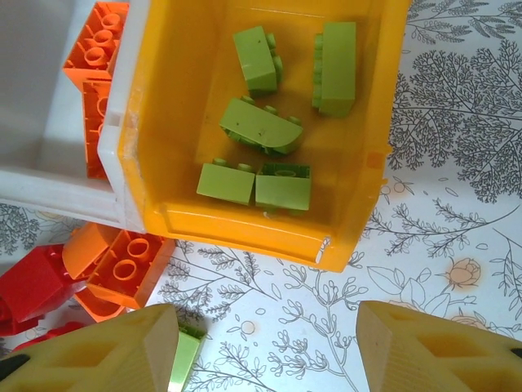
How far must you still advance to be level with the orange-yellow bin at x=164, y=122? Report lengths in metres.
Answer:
About 0.101 metres
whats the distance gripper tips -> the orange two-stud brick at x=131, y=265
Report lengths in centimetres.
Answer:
About 13.1 centimetres
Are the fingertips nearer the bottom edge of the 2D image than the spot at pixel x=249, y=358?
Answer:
No
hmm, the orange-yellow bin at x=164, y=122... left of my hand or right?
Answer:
Left
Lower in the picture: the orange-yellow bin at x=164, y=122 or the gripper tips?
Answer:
The gripper tips
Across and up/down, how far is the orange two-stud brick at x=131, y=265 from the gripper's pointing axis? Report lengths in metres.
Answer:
Left: 0.081 metres / down: 0.049 metres
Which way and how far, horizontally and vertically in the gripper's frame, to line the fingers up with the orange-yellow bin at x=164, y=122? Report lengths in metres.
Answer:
Left: 0.053 metres / up: 0.035 metres
